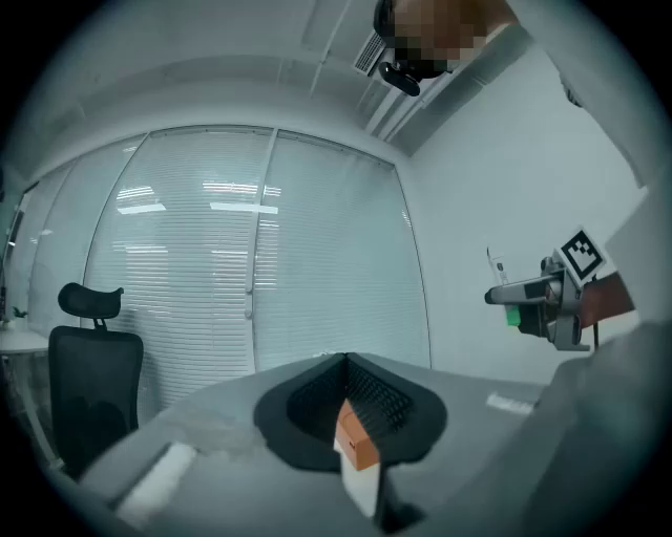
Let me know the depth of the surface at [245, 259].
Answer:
Approximately 64.7 cm
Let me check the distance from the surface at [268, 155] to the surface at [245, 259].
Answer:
Approximately 63.7 cm
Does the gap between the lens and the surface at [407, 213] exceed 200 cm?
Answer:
No
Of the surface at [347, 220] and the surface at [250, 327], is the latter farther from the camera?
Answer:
No
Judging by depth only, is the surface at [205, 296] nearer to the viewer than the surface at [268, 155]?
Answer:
Yes
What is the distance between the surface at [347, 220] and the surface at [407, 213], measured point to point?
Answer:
Approximately 54.1 cm
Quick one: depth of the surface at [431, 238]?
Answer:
Approximately 109.6 cm
